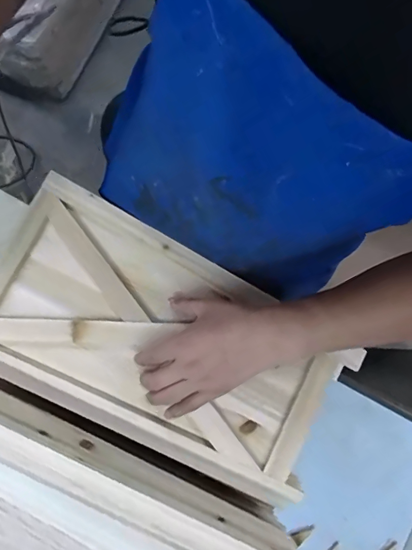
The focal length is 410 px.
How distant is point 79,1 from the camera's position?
1.366 meters

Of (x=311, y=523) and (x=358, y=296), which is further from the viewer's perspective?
(x=311, y=523)

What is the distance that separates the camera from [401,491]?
698mm

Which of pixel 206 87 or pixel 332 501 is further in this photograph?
pixel 332 501

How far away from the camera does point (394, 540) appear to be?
0.670 m

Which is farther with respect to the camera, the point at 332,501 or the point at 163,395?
the point at 332,501

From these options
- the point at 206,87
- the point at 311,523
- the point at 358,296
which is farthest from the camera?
the point at 311,523

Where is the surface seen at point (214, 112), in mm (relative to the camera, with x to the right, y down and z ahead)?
(6, -118, 299)

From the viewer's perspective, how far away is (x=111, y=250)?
506mm

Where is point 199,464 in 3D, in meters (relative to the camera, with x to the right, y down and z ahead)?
(-0.008, 0.219, 0.461)

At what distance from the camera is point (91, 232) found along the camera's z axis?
20.07 inches

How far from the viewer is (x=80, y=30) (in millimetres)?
1439

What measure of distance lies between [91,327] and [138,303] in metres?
0.064

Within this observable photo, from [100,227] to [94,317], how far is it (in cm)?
11.4

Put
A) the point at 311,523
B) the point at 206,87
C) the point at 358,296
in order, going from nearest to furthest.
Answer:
the point at 206,87 < the point at 358,296 < the point at 311,523

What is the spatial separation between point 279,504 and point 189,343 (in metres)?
0.216

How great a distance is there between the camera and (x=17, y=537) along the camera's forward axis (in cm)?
38.8

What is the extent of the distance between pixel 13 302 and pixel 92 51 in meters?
1.374

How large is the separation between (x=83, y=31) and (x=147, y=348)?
4.627 feet

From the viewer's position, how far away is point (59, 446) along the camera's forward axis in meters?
0.410

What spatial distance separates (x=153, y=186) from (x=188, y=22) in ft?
0.635

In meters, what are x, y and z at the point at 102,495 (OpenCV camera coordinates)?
(-0.108, 0.229, 0.409)

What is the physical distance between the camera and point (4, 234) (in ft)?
2.591
